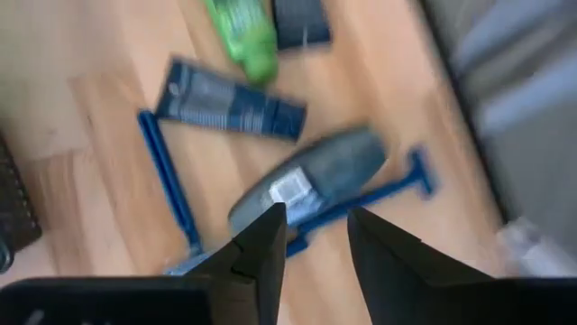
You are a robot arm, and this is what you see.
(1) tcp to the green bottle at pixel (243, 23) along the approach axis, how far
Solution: around 118 mm
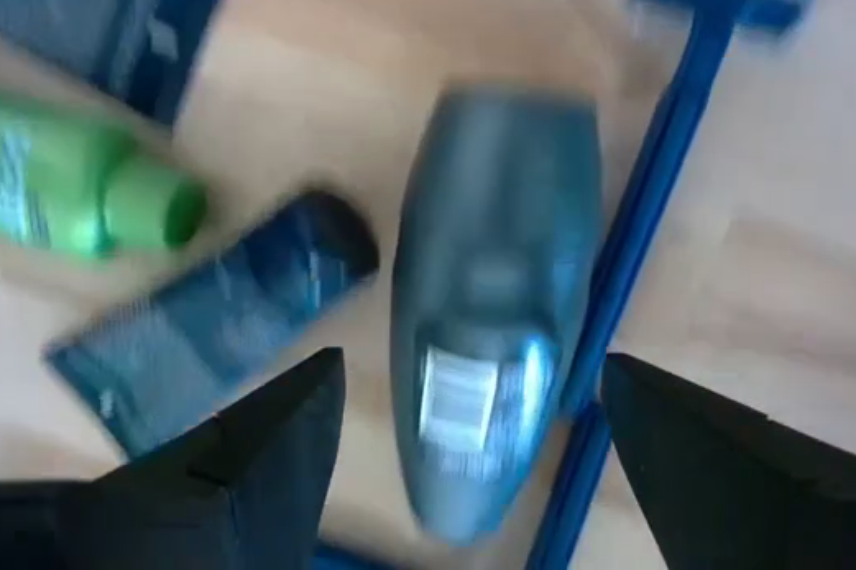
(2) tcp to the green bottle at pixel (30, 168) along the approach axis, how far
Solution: around 27 mm
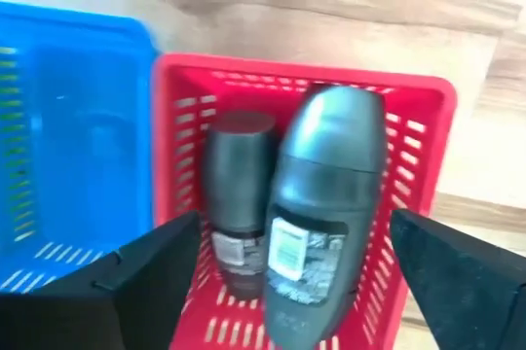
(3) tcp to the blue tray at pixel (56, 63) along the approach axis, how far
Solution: around 93 mm
